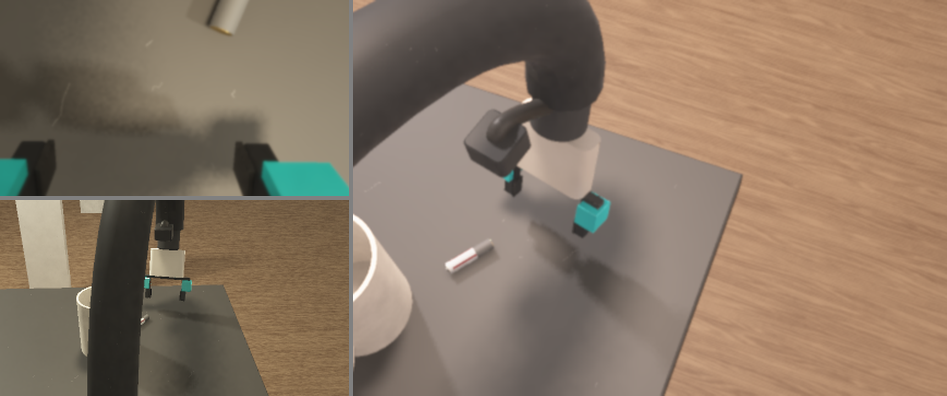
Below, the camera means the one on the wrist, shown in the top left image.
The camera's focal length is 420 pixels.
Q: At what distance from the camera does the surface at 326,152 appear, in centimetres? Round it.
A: The camera is 18 centimetres from the surface at 326,152.
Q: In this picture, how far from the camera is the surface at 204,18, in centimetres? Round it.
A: Estimated at 17 centimetres.
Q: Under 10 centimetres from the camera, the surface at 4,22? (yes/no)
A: no
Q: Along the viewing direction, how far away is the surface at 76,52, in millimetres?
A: It's 169 millimetres away.
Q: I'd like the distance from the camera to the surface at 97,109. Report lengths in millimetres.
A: I'd estimate 171 millimetres.
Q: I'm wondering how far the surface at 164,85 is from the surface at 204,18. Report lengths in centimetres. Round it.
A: Roughly 3 centimetres.
